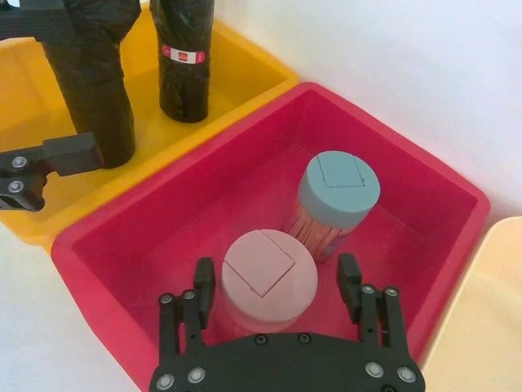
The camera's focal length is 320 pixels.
> The grey-blue-lidded jar at (337,191) vs the pink-lidded jar at (270,273), which is nearer the lens?
The pink-lidded jar, by the look of it.
> What's the pink-lidded jar at (270,273)'s width?
That'd be about 4.8 centimeters.
